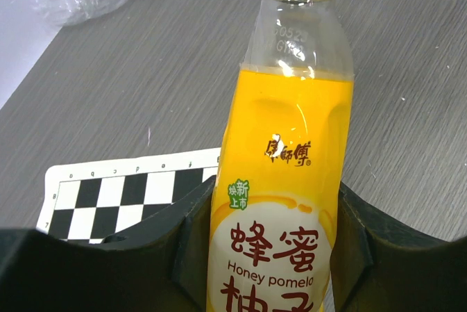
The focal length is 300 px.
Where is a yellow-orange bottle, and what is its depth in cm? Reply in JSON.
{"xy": [285, 174], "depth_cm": 9.0}
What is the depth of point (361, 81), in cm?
29.8
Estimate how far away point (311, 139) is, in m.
0.09
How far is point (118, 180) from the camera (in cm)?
36.3
